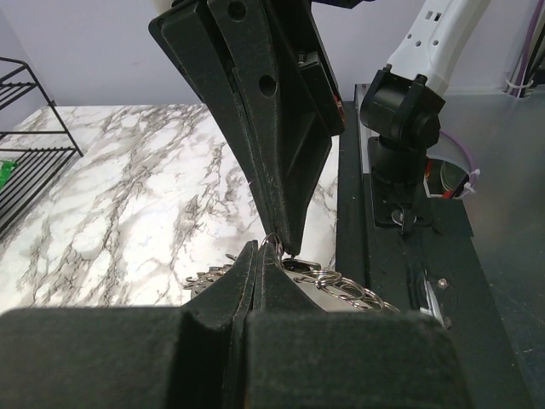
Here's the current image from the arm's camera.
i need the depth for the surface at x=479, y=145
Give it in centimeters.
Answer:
Somewhere near 52.6 centimeters.
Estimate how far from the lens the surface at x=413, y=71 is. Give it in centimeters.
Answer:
I'd estimate 36.8 centimeters.
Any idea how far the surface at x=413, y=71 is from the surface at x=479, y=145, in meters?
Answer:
Around 0.239 meters.
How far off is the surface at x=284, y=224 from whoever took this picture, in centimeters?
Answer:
Estimated at 16.1 centimeters.
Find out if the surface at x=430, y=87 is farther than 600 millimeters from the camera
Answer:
nope
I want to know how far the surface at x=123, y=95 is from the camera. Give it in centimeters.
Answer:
78.9 centimeters, roughly.
